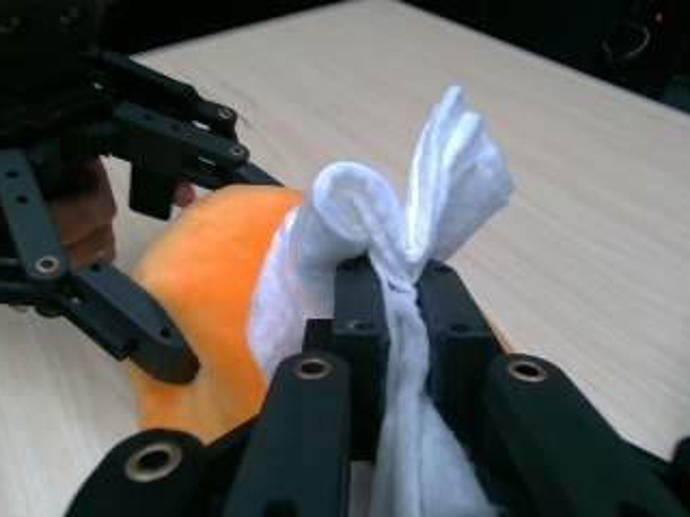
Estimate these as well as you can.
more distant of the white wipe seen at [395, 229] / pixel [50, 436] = pixel [50, 436]
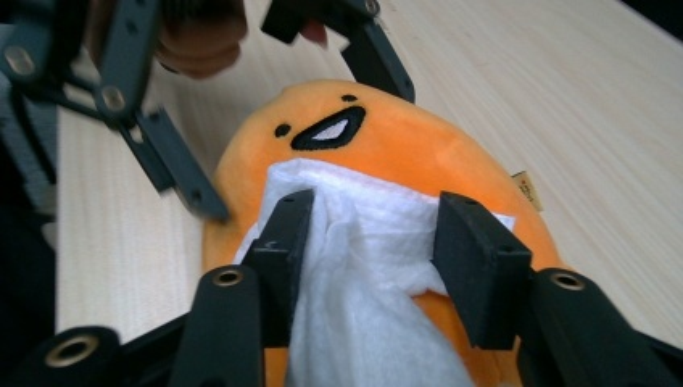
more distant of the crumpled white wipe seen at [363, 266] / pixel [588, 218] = pixel [588, 218]
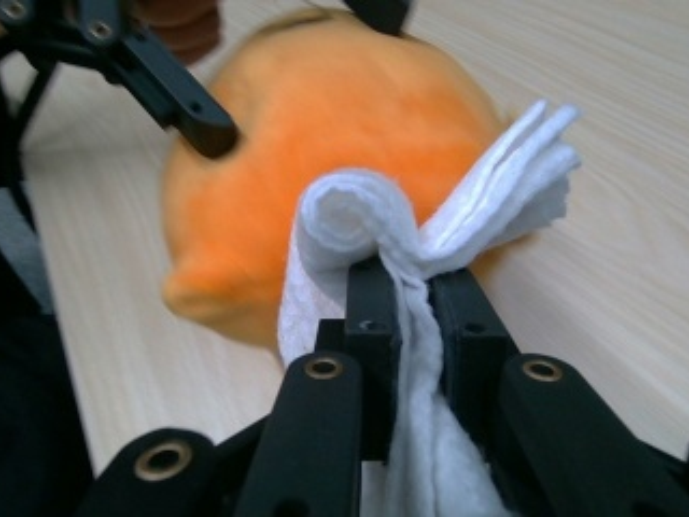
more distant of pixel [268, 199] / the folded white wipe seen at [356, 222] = pixel [268, 199]
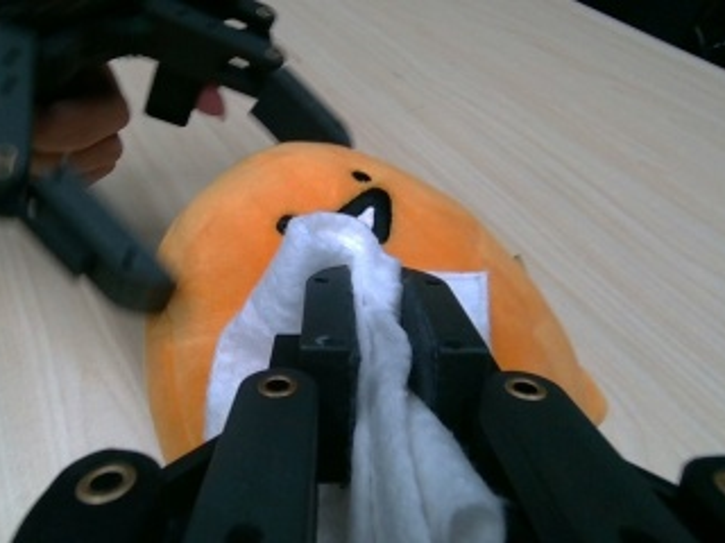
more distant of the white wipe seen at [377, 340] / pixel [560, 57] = pixel [560, 57]
